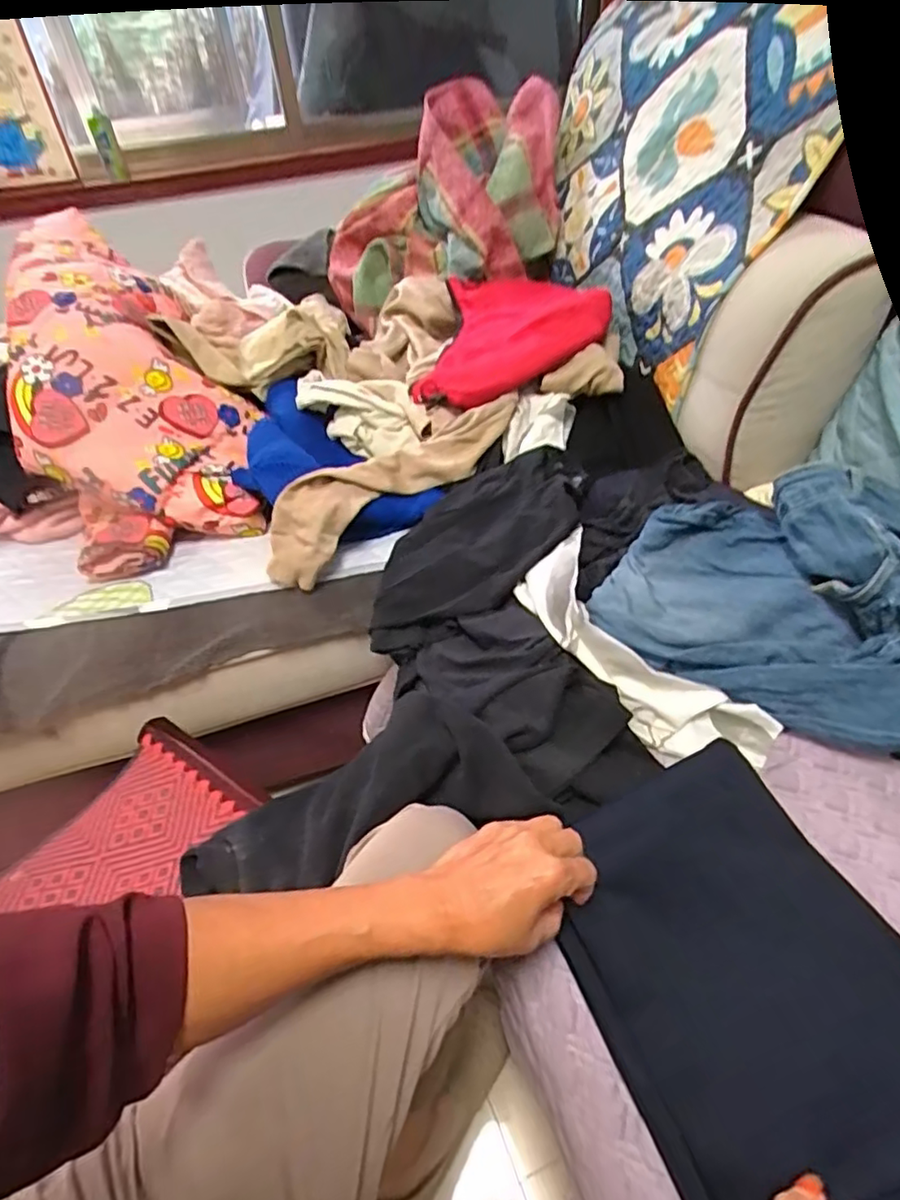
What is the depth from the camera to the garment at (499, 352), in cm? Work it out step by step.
Edges: (412, 396), (609, 292)
Real size parallel to the image plane ≈ 34.6 cm
Size in the image = √((609 - 412)² + (396 - 292)²) = 223 px
Focal length ≈ 610 px
Distance from the camera = focal length × real size / size in the image = 610 × 34.6 / 223 = 94.6 cm
